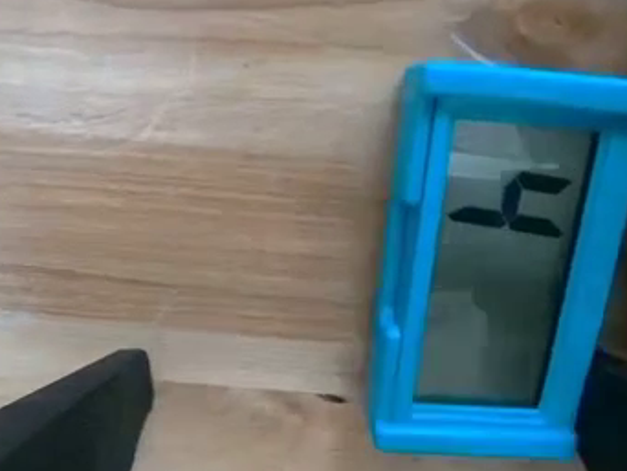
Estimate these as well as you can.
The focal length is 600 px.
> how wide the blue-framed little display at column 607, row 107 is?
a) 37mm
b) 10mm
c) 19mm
a
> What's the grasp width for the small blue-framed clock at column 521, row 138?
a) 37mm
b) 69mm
a
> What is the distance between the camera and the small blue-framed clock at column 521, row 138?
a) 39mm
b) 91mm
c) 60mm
b
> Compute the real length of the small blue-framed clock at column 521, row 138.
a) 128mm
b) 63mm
b
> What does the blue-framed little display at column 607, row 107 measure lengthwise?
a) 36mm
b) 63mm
b
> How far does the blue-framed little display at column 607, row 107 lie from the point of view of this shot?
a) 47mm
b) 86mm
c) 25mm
b
